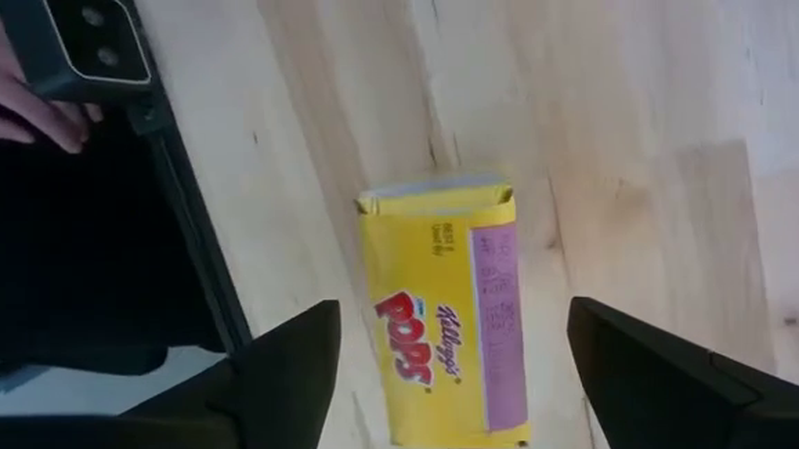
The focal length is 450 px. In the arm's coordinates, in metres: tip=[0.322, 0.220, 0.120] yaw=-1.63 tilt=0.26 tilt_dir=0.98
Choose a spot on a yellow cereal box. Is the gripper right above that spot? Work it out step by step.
Yellow cereal box: at (447, 332)
Where the gripper would land: (467, 324)
Error right in the image ≈ -0.004 m
Error up in the image ≈ -0.001 m
Image right, in the arm's axes = (cos(yaw), sin(yaw)) = (cos(-1.63), sin(-1.63)) = (-0.059, -0.998)
Image up, in the arm's axes = (-sin(yaw), cos(yaw)) = (0.998, -0.059)
Move = error right × image right + error up × image up = -0.004 × (-0.059, -0.998) + (-0.001) × (0.998, -0.059) = (-0.001, 0.004) m
Target = tip + move = (0.322, 0.220) + (-0.001, 0.004) = (0.321, 0.224) m
Length of the move = √((-0.001)² + 0.004²) = 0.004 m
Lined up (within 0.02 m)? 0.004 < 0.02, so yes
